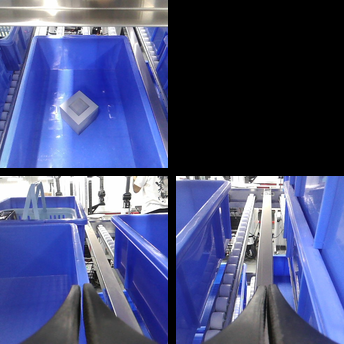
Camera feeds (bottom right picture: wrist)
Can you measure the dark rail near (x=266, y=235) to pixel (x=271, y=226)?
(A) 142 mm
(B) 36 mm
(C) 71 mm
Answer: (C)
Find the depth of the roller track near (x=230, y=277).
(A) 413 mm
(B) 191 mm
(C) 894 mm
(D) 88 mm
Answer: (A)
Is distance camera to pixel (x=207, y=209) smaller than 200 mm?
(A) No
(B) Yes
Answer: (A)
From where this photo was taken, how far away is pixel (x=323, y=287)?
(A) 445 mm
(B) 787 mm
(C) 251 mm
(D) 142 mm
Answer: (D)
Would pixel (x=251, y=336) be farther from the viewpoint than the dark rail near (x=266, y=235)?
(A) No
(B) Yes
Answer: (A)
Can you measure the roller track near (x=230, y=277) to pixel (x=251, y=336)?
(A) 358 mm
(B) 602 mm
Answer: (A)
Which one is closer up, pixel (x=271, y=226) or pixel (x=200, y=320)?
(A) pixel (x=200, y=320)
(B) pixel (x=271, y=226)
Answer: (A)
how far away is pixel (x=200, y=256) from the camera in this shot
(A) 595 mm
(B) 295 mm
(C) 146 mm
Answer: (B)
